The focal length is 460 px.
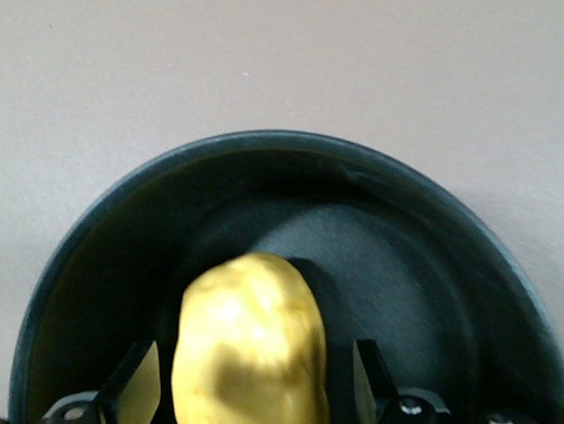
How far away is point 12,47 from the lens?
0.888 ft

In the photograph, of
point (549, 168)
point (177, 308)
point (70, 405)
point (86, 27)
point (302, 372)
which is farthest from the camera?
point (86, 27)

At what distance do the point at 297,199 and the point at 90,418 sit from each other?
5.12 inches

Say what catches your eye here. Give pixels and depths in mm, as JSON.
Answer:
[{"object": "potato", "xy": [250, 360], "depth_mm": 172}, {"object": "black pot", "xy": [413, 249], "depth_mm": 205}]

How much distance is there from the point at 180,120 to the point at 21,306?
0.14 m

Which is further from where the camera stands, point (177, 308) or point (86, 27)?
point (86, 27)

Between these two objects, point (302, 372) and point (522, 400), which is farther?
point (302, 372)

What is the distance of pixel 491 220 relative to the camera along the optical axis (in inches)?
7.96

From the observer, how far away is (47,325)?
0.524 ft

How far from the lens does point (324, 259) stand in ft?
0.71

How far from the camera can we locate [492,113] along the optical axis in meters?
0.21

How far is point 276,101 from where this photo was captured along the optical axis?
0.755ft

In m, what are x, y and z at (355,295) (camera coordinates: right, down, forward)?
(0.034, 0.038, 0.212)

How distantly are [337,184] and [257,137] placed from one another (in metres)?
0.07

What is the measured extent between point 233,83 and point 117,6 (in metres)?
0.09

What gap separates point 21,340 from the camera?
0.513ft

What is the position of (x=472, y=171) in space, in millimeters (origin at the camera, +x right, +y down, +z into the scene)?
(86, -19, 206)

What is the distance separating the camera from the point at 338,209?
0.21m
